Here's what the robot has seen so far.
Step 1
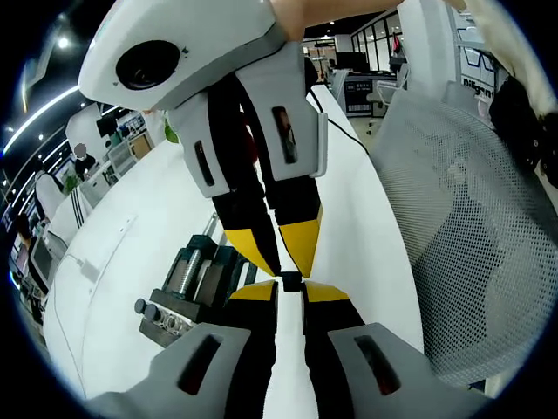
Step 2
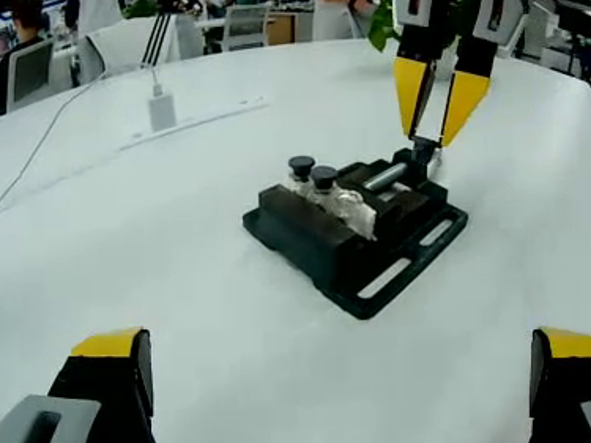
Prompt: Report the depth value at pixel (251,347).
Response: 7.3 inches

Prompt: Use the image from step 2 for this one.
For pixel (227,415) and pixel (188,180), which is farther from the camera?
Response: pixel (188,180)

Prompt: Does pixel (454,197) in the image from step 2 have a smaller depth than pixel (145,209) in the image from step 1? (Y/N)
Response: Y

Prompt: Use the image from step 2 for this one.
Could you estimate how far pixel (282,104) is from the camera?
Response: 21.0 inches

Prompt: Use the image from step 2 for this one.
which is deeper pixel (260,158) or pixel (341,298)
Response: pixel (260,158)

